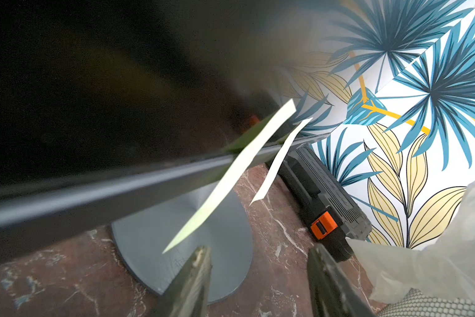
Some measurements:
Question: Find the gripper displacement, left-right and up-down in the camera view, that aligns it with the pale yellow sticky note at (241, 163).
A. 0.3 inches left and 1.6 inches up
B. 0.3 inches left and 1.6 inches down
Answer: A

Question: How far does the hand need to go straight ahead to be even with the pale yellow sticky note at (241, 163)? (Unit: inches)
Answer: 0.3 inches

